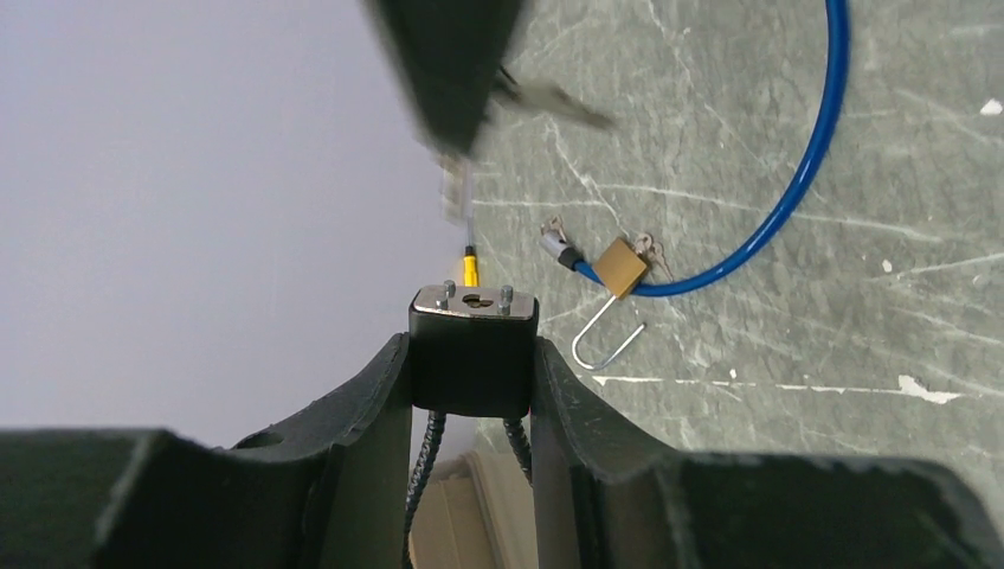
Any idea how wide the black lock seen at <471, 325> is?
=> roughly 1.2 inches
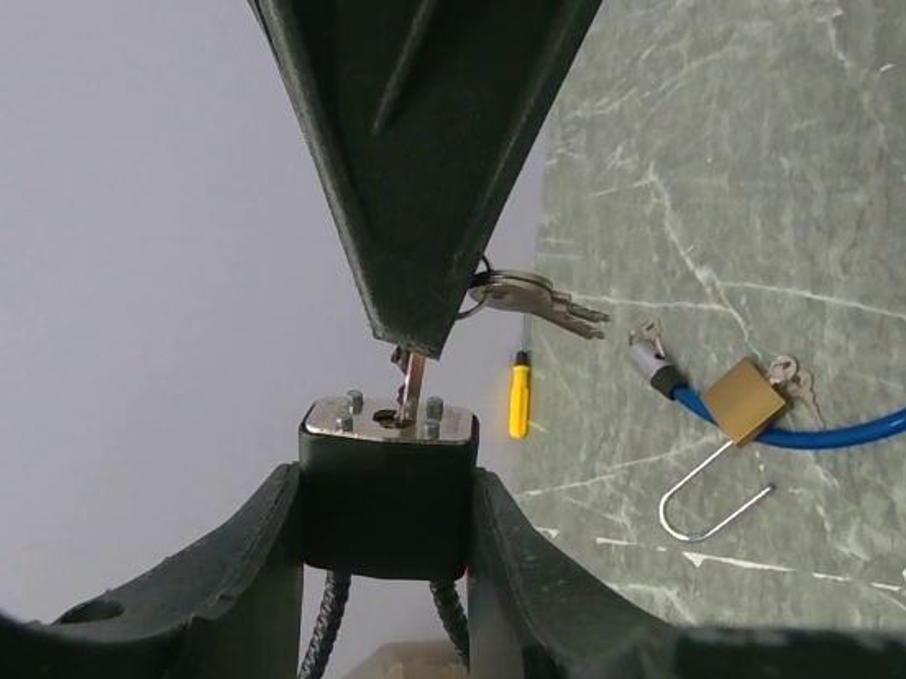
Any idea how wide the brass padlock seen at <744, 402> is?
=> roughly 1.7 inches
